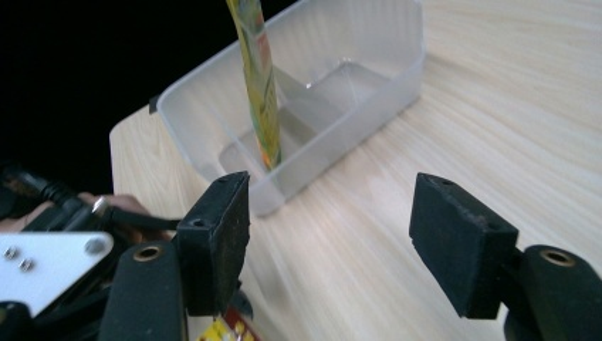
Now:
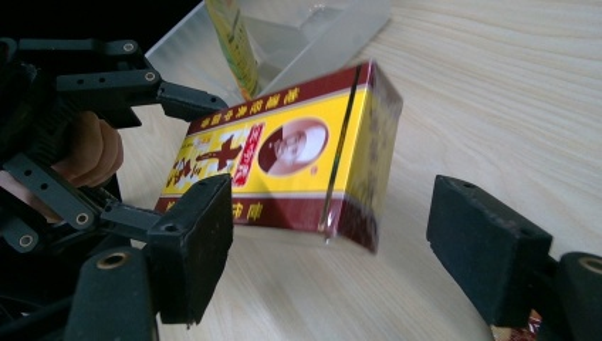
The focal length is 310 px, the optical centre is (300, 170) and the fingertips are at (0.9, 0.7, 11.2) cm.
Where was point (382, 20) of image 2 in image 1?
[412, 97]
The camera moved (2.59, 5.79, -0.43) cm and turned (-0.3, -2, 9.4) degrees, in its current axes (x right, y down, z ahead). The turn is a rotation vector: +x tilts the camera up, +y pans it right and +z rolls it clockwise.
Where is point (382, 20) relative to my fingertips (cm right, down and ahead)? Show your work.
Same point in image 1: (412, 97)
Lens distortion: small
Corrected for the turn = (412, 97) rotated by (0.3, 2, -9.4) degrees = (411, 76)
Shift in y = 76 - 20 = 56 px
Pixels from centre = 76 - 170 = -94 px
Depth = (focal length × move down - pixels from centre × move ahead) / shift = (310 × 5.79 - (-94) × (-0.43)) / 56 = (1794.9 - 40.42) / 56 = 1754.48 / 56 = 31.3 cm
Right of the camera = (x - centre x) × depth / focal length = (382 - 300) × 31.3 / 310 = 8.3 cm
Down from the camera = (y - centre y) × depth / focal length = (20 - 170) × 31.3 / 310 = -15.1 cm
Offset = (right, down, depth) - fingertips = (8.3, -15.1, 31.3) - (0.9, 0.7, 11.2) = (7.4, -15.8, 20.1) cm
Would closing now pinch that exact spot? no
